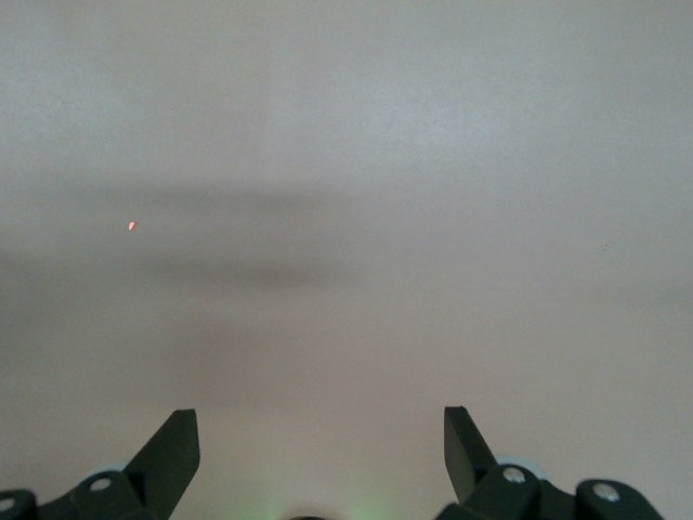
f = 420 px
Operator: Pixel column 377, row 379 — depth?
a: 625 millimetres
b: 881 millimetres
c: 443 millimetres
d: 1243 millimetres
Robot: a
Operator: Any idea how far pixel column 377, row 379 is from pixel column 419, row 453?
a: 148 millimetres
b: 54 millimetres
c: 32 millimetres
d: 89 millimetres
Robot: a
Operator: How far into the scene is pixel column 374, row 185, counting from the camera?
a: 361 millimetres
b: 553 millimetres
Robot: b
Operator: Which has the lower depth value, pixel column 556, row 503 or pixel column 5, row 379?
a: pixel column 556, row 503
b: pixel column 5, row 379
Robot: a
Operator: What distance is pixel column 183, row 465 from the camera at?
a: 137 millimetres
b: 70 millimetres
Robot: a
